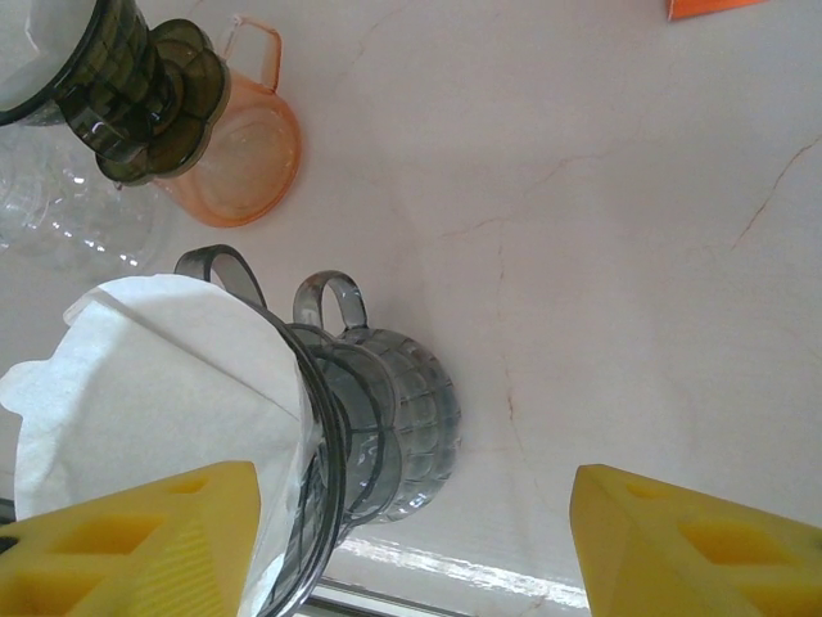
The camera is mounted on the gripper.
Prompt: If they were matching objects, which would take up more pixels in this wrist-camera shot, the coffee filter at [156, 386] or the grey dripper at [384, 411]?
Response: the coffee filter

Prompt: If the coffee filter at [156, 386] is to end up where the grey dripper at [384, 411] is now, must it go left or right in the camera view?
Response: right

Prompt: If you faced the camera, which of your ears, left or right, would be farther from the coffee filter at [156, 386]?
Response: left

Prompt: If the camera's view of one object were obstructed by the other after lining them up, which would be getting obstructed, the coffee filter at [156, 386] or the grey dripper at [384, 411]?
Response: the grey dripper

